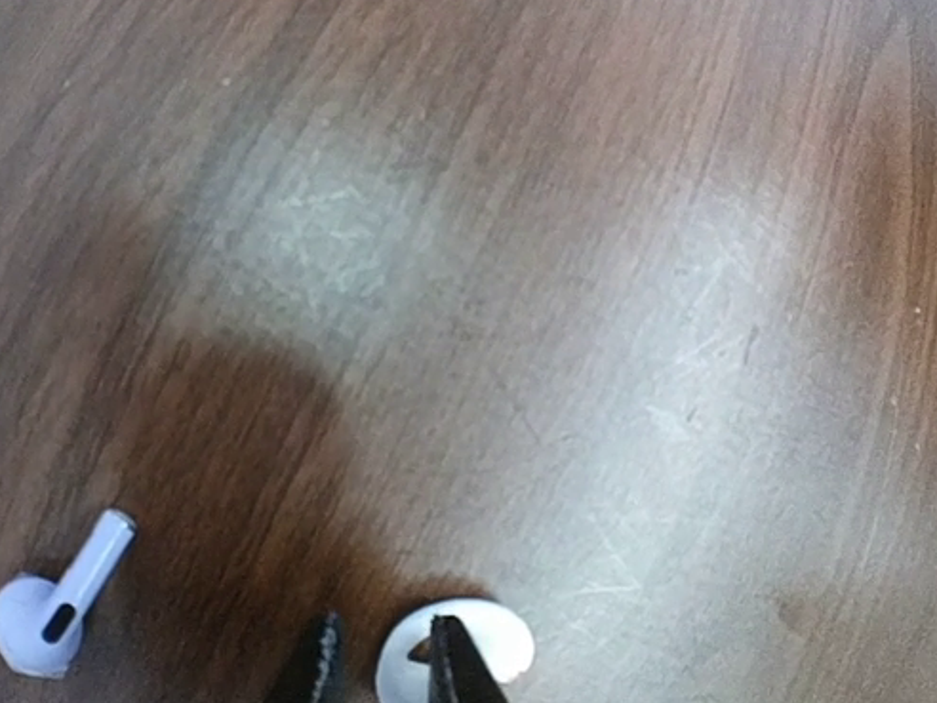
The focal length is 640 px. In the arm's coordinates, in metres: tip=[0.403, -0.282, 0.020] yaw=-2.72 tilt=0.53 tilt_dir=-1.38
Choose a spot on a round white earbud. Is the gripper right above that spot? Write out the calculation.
Round white earbud: at (503, 648)
Where the gripper would land: (381, 625)
Error right in the image ≈ 0.022 m
Error up in the image ≈ -0.005 m
Image right, in the arm's axes = (cos(yaw), sin(yaw)) = (cos(-2.72), sin(-2.72)) = (-0.912, -0.409)
Image up, in the arm's axes = (-sin(yaw), cos(yaw)) = (0.409, -0.912)
Move = error right · image right + error up · image up = 0.022 · (-0.912, -0.409) + (-0.005) · (0.409, -0.912) = (-0.022, -0.004) m
Goal = tip + move = (0.403, -0.282) + (-0.022, -0.004) = (0.381, -0.286) m
Length of the move = √((-0.022)² + (-0.004)²) = 0.022 m
Lined up (within 0.02 m)? 0.022 ≥ 0.02, so no
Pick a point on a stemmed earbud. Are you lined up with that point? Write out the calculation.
Stemmed earbud: at (59, 608)
Where the gripper would land: (381, 625)
Error right in the image ≈ -0.051 m
Error up in the image ≈ 0.005 m
Image right, in the arm's axes = (cos(yaw), sin(yaw)) = (cos(-2.72), sin(-2.72)) = (-0.912, -0.409)
Image up, in the arm's axes = (-sin(yaw), cos(yaw)) = (0.409, -0.912)
Move = error right · image right + error up · image up = -0.051 · (-0.912, -0.409) + 0.005 · (0.409, -0.912) = (0.049, 0.016) m
Goal = tip + move = (0.403, -0.282) + (0.049, 0.016) = (0.452, -0.266) m
Length of the move = √(0.049² + 0.016²) = 0.052 m
Lined up (within 0.02 m)? 0.052 ≥ 0.02, so no
